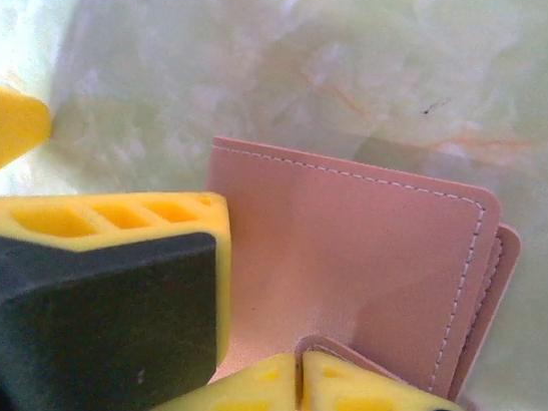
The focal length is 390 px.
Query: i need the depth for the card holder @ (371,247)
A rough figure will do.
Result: 4 inches.
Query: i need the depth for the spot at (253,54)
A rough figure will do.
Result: 4 inches.
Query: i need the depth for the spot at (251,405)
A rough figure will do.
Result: 3 inches.
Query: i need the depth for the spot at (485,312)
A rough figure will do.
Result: 3 inches.
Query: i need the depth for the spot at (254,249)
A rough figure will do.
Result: 4 inches.
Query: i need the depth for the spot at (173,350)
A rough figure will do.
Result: 3 inches.
